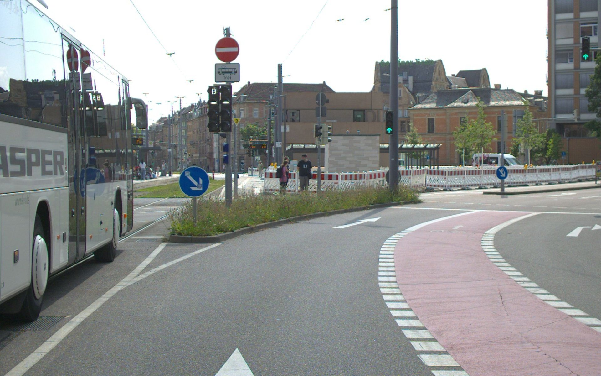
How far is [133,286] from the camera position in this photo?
13.4 m

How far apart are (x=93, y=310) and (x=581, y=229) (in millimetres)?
17601

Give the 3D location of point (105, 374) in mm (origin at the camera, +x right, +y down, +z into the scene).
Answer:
(-1407, 1376, 7794)

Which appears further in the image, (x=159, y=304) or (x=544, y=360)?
(x=159, y=304)

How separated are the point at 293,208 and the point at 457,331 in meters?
17.0

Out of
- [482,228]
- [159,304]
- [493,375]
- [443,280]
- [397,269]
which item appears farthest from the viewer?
[482,228]

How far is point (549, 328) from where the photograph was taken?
10426mm

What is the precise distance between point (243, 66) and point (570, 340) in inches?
641

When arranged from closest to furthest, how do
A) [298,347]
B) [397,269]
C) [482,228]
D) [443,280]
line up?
1. [298,347]
2. [443,280]
3. [397,269]
4. [482,228]

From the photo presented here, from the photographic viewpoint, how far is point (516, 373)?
816 cm

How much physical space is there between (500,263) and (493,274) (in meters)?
1.68

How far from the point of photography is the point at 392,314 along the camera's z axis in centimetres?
1133

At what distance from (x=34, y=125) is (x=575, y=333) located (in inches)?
211

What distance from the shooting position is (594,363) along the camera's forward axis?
28.0 feet

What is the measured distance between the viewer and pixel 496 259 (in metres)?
18.0

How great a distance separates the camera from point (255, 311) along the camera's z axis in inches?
446

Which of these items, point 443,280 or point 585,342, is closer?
point 585,342

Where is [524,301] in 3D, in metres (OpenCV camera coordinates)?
(2.67, 1.37, 12.68)

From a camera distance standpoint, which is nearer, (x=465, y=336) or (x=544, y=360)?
(x=544, y=360)

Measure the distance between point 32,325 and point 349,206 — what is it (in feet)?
71.2

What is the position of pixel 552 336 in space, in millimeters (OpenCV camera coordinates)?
(2356, 1406, 9941)

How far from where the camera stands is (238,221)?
21.6 meters

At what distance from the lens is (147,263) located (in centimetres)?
1642
